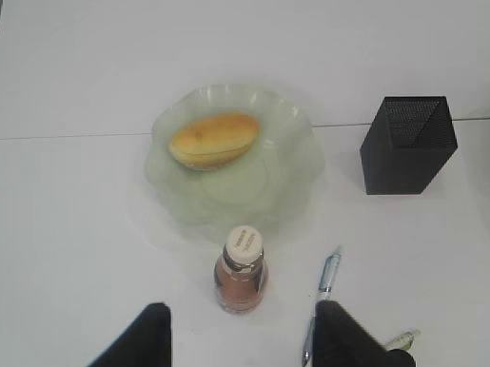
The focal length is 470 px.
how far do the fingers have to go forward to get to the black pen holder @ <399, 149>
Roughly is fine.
40 cm
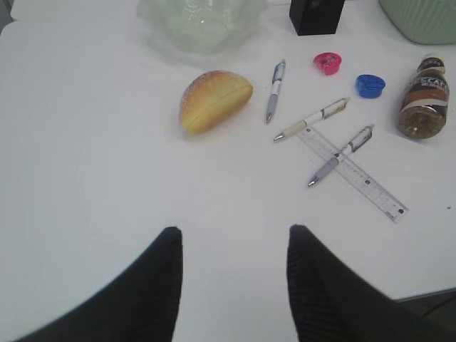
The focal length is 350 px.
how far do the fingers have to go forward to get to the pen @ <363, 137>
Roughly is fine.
35 cm
